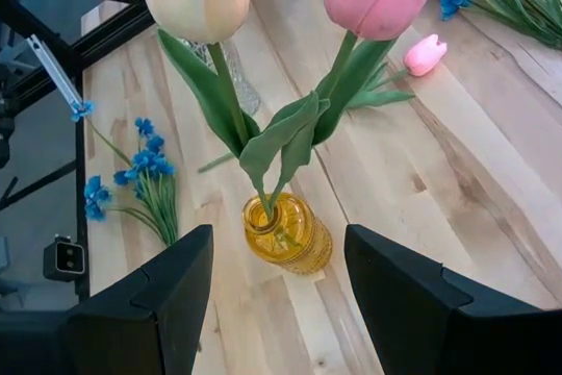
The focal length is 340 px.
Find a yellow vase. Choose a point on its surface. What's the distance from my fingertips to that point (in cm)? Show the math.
Where the fingertips would meet: at (286, 242), depth ≈ 10.9 cm
Yellow vase: at (288, 240), depth ≈ 28.4 cm
Forward = object depth − fingertip depth = 28.4 − 10.9 = 17.5 cm
Right of the fingertips ≈ 1.9 cm
Down from the fingertips ≈ 2.8 cm
Distance = √(forward² + right² + down²) = √(17.5² + 1.9² + 2.8²) = 17.8 cm
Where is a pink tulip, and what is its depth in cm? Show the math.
Location: (425, 55)
Opposite edges: (409, 70), (438, 40)
Size in pixels = √((438 − 409)² + (70 − 40)²) = 42 px
Actual size ≈ 4.4 cm
Distance from the camera = focal length × actual size ÷ size in pixels = 340 × 4.4 ÷ 42 = 35.6 cm
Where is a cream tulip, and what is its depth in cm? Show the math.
Location: (202, 21)
Opposite edges: (156, 21), (244, 21)
Size in pixels = 244 − 156 = 88 px
Actual size ≈ 2.7 cm
Distance from the camera = focal length × actual size ÷ size in pixels = 340 × 2.7 ÷ 88 = 10.4 cm
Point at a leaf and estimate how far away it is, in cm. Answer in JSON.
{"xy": [368, 98], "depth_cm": 40.1}
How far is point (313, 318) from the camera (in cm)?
34.3
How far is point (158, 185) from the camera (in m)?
0.468
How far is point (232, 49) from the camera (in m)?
0.537
